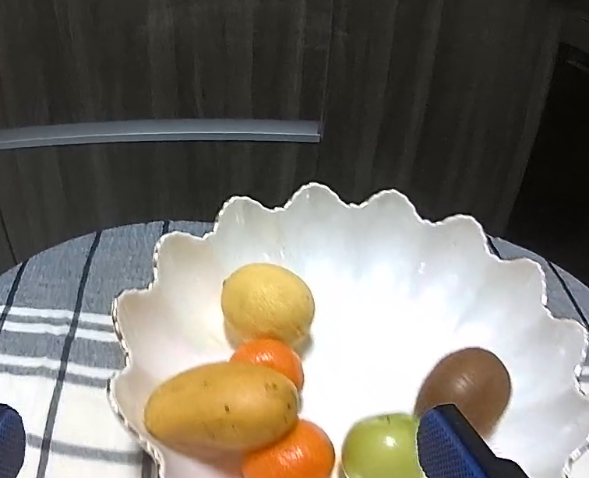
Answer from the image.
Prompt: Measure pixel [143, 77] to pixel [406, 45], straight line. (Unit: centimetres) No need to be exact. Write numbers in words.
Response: Forty-one centimetres.

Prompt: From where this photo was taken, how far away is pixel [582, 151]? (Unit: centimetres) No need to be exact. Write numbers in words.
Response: Sixty-six centimetres.

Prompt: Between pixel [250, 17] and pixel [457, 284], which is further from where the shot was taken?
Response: Pixel [250, 17].

